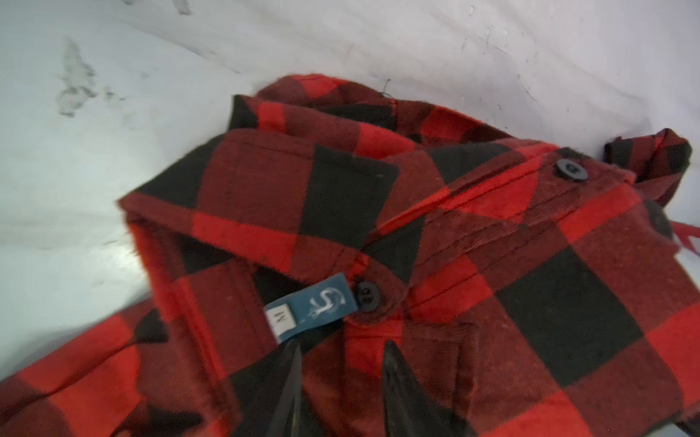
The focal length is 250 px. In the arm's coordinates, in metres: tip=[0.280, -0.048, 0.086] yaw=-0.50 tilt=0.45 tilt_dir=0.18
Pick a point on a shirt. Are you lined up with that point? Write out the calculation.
Shirt: pixel (492, 265)
Going straight down, the gripper lands at: (331, 334)
Offset right in the picture ≈ 0.067 m
Offset up in the picture ≈ 0.028 m
Picture right, in the arm's axes = (cos(yaw), sin(yaw)) = (cos(-0.50), sin(-0.50)) = (0.878, -0.479)
Picture up, in the arm's axes = (-sin(yaw), cos(yaw)) = (0.479, 0.878)
Move = offset right × picture right + offset up × picture up = 0.067 × (0.878, -0.479) + 0.028 × (0.479, 0.878) = (0.072, -0.008) m
New position = tip + move = (0.280, -0.048) + (0.072, -0.008) = (0.352, -0.056) m
Distance to move = √(0.072² + (-0.008)²) = 0.072 m
Lined up (within 0.02 m)? 0.072 ≥ 0.02, so no
